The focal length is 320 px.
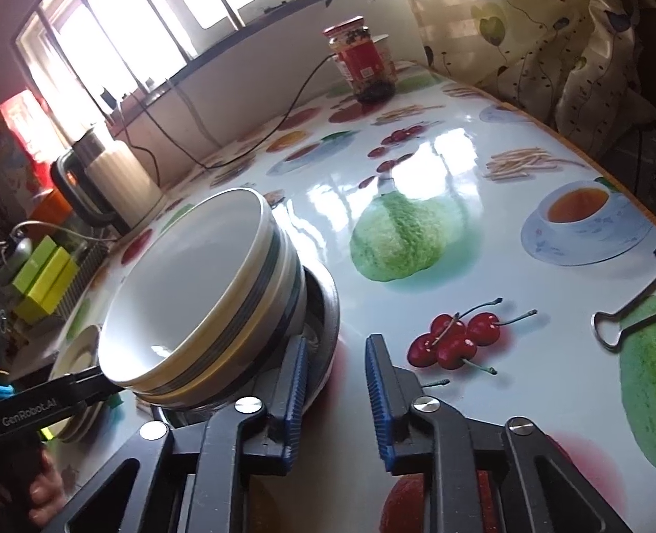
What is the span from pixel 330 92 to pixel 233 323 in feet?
2.075

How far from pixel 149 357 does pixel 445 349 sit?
14.9cm

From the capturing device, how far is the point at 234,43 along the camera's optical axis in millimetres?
526

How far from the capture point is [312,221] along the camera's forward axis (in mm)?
273

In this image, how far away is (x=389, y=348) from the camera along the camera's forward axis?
0.157 meters

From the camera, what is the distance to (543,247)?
0.485 ft

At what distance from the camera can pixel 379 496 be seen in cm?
10.6

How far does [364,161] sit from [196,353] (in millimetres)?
263

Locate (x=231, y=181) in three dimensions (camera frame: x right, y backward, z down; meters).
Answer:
(-0.149, -0.457, -0.131)

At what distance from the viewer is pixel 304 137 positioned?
442mm

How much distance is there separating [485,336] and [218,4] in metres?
0.812

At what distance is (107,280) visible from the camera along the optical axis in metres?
0.467

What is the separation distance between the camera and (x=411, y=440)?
0.068 metres

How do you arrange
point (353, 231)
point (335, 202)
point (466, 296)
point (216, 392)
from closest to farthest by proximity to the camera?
point (216, 392) < point (466, 296) < point (353, 231) < point (335, 202)

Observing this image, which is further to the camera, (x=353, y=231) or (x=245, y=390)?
(x=353, y=231)

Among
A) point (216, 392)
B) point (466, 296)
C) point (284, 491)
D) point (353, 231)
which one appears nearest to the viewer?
point (216, 392)

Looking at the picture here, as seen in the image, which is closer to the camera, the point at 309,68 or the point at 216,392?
the point at 216,392

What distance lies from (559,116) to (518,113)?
218 mm

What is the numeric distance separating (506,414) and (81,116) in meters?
1.120

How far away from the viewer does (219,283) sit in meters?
0.156

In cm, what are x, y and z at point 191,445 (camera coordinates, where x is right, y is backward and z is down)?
(-3.4, -6.5, 4.5)

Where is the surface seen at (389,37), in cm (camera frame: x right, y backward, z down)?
(12.8, -52.4, -48.1)

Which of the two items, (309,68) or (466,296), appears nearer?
(466,296)
